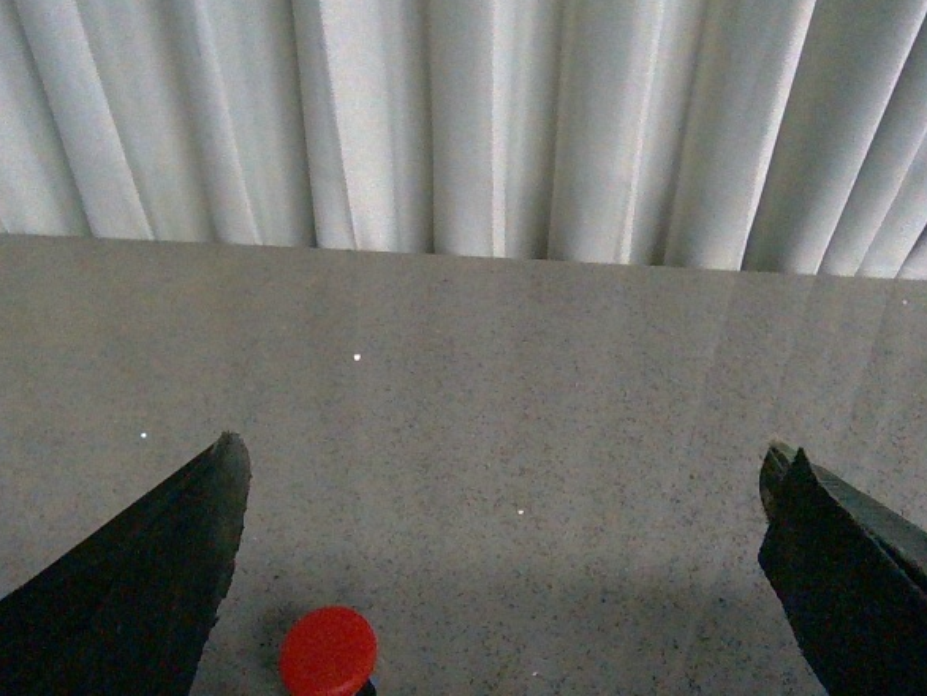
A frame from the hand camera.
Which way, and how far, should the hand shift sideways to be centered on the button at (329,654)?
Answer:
Left: 5.2 cm.
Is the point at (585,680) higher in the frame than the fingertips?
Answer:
No.
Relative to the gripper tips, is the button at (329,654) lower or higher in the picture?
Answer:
Lower.
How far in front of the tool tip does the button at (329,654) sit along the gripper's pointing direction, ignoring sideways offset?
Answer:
6.8 cm.
